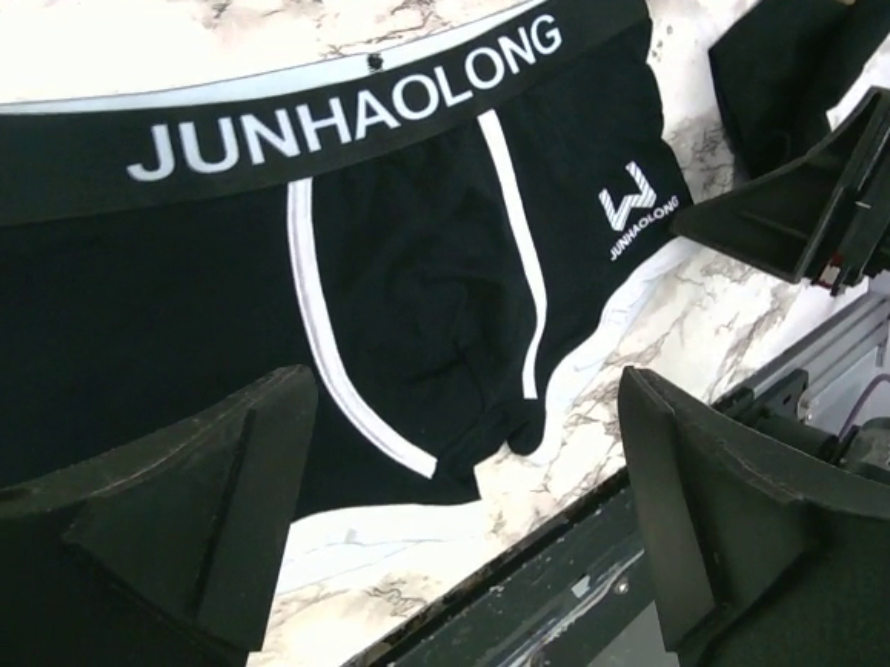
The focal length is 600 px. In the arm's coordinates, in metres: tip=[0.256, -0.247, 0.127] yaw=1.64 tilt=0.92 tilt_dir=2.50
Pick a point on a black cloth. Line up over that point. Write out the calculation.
Black cloth: at (792, 56)
Spot straight below the gripper: (293, 309)
Gap right in the image ≈ 0.360 m
Gap up in the image ≈ 0.126 m
Image right, in the arm's axes = (cos(yaw), sin(yaw)) = (cos(1.64), sin(1.64)) = (-0.069, 0.998)
Image up, in the arm's axes = (-sin(yaw), cos(yaw)) = (-0.998, -0.069)
Move = gap right · image right + gap up · image up = 0.360 · (-0.069, 0.998) + 0.126 · (-0.998, -0.069) = (-0.151, 0.351) m
Goal = tip + move = (0.256, -0.247) + (-0.151, 0.351) = (0.105, 0.104) m
Distance to move = √((-0.151)² + 0.351²) = 0.382 m
Lined up to begin with (within 0.02 m)? 0.382 ≥ 0.02, so no
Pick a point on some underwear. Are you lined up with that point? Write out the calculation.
Underwear: at (414, 220)
Spot straight below the gripper: (293, 309)
Gap right in the image ≈ 0.054 m
Gap up in the image ≈ 0.030 m
Image right, in the arm's axes = (cos(yaw), sin(yaw)) = (cos(1.64), sin(1.64)) = (-0.069, 0.998)
Image up, in the arm's axes = (-sin(yaw), cos(yaw)) = (-0.998, -0.069)
Move = gap right · image right + gap up · image up = 0.054 · (-0.069, 0.998) + 0.030 · (-0.998, -0.069) = (-0.034, 0.052) m
Goal = tip + move = (0.256, -0.247) + (-0.034, 0.052) = (0.222, -0.195) m
Distance to move = √((-0.034)² + 0.052²) = 0.062 m
Lined up (within 0.02 m)? 0.062 ≥ 0.02, so no
